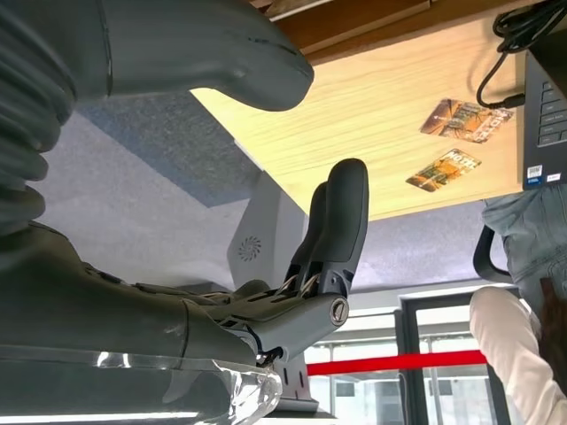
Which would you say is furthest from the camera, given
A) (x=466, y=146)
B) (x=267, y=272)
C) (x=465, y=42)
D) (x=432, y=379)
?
(x=432, y=379)

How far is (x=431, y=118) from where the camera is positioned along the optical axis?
39.6 cm

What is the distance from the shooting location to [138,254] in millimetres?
2997

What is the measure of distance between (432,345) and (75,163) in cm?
348.9

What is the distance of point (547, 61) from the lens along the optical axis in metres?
0.266

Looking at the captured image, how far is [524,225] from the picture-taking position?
0.759m

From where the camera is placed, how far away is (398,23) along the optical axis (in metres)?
0.163

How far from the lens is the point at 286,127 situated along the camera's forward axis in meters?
0.419

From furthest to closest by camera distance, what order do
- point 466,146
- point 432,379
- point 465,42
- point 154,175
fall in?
point 432,379 → point 154,175 → point 466,146 → point 465,42

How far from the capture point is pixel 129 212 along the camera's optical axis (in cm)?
237.4

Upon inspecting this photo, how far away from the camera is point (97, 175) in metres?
2.014

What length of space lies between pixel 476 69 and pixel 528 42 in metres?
0.056

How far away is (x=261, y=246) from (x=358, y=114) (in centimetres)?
100.7

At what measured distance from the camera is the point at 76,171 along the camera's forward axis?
6.544 ft

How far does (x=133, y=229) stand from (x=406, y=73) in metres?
2.500

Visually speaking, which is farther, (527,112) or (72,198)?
(72,198)

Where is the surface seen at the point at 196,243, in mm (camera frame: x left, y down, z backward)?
(609, 217, -2743)

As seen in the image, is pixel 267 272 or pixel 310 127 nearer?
pixel 310 127

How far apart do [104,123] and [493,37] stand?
1630 millimetres

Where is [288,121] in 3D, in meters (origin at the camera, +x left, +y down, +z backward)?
(-0.006, -0.097, -0.412)

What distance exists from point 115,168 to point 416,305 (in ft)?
10.550

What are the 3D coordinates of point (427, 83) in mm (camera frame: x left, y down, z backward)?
(-138, -124, -357)

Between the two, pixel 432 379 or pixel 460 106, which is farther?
pixel 432 379
